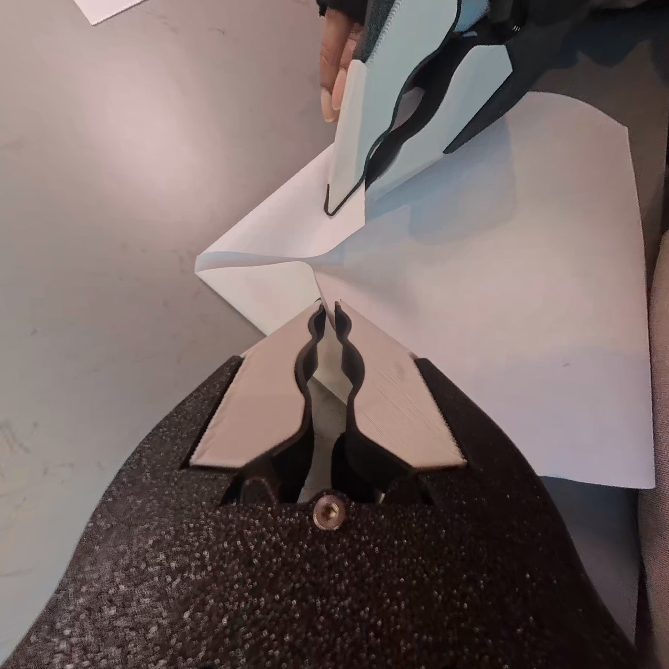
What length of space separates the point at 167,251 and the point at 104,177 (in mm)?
64

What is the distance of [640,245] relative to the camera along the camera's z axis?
176 millimetres

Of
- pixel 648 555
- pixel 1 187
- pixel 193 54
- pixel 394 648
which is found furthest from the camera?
pixel 193 54

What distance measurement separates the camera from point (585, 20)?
0.206 m

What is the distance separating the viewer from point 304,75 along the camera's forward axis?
190 mm

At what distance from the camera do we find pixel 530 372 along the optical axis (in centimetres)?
16.2

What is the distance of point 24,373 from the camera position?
0.152 meters

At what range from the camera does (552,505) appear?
5.7cm

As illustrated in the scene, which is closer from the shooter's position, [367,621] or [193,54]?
[367,621]

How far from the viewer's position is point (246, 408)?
0.078 m

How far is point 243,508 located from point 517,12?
7.94 inches

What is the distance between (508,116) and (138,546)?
27.8 centimetres

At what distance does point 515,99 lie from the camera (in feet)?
0.451

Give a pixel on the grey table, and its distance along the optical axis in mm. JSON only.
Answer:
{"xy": [108, 181], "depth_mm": 172}

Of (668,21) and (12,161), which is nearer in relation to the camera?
(12,161)

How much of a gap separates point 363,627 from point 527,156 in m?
0.248

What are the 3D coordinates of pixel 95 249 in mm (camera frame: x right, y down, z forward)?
(-141, -50, 165)

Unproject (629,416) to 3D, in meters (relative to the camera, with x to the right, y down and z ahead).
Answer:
(0.167, 0.046, 0.159)
